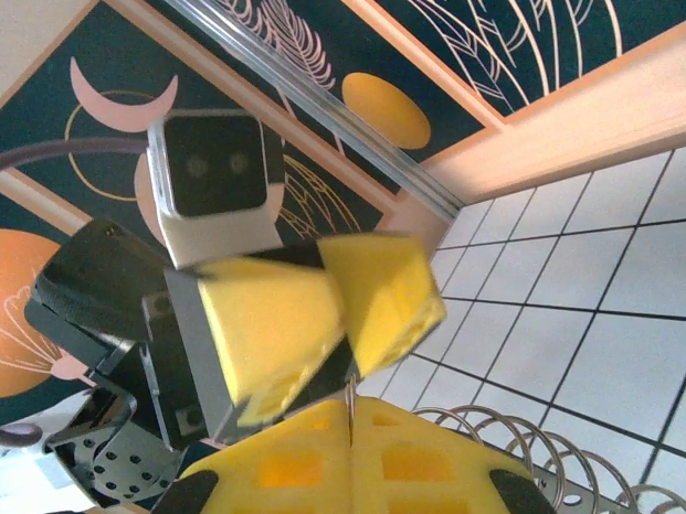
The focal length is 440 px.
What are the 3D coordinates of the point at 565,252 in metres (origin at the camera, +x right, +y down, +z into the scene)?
(0.257, -0.006, 0.504)

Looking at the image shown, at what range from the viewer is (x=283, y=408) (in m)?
0.132

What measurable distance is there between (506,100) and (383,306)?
520mm

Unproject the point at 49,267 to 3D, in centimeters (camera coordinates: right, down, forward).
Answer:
(-14.3, 0.5, 21.0)

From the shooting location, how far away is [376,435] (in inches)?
2.88

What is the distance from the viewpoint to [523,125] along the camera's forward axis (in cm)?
58.9

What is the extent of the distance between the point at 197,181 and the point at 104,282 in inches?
3.37

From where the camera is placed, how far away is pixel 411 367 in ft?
2.091

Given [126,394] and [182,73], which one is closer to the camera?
[126,394]

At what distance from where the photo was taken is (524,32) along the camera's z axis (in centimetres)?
46.7

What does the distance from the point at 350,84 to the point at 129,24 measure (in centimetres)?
38.7

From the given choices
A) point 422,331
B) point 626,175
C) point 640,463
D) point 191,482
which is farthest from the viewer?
point 626,175

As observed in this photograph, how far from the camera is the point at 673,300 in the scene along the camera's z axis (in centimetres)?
35.2

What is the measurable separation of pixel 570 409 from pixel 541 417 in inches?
1.14

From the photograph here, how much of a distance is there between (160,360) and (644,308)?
15.28 inches

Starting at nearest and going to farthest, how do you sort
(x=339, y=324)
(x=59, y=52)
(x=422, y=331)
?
(x=339, y=324), (x=422, y=331), (x=59, y=52)

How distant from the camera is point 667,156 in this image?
0.455m

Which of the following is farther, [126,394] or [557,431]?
[557,431]

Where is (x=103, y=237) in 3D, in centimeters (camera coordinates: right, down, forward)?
(-12.5, -1.0, 22.5)

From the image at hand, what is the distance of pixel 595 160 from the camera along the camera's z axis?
1.830 ft

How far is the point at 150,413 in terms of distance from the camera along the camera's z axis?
23.8 centimetres

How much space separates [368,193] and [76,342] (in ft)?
2.189

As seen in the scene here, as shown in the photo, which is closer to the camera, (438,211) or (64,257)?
(64,257)
